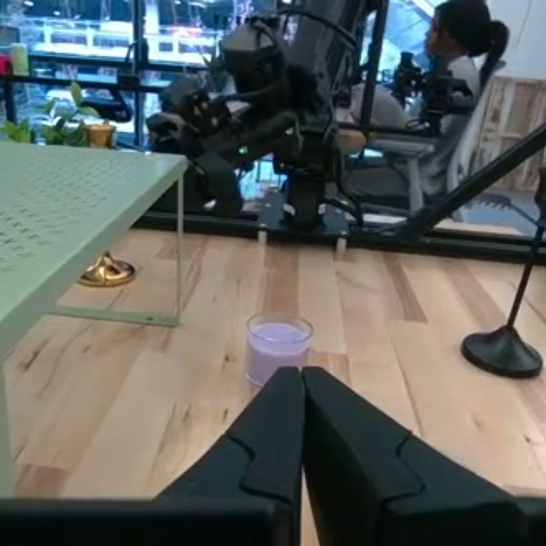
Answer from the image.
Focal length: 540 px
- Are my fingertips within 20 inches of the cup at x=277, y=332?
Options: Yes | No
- Yes
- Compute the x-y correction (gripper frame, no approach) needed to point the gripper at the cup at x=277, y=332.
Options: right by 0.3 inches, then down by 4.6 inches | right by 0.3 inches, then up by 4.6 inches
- right by 0.3 inches, then down by 4.6 inches
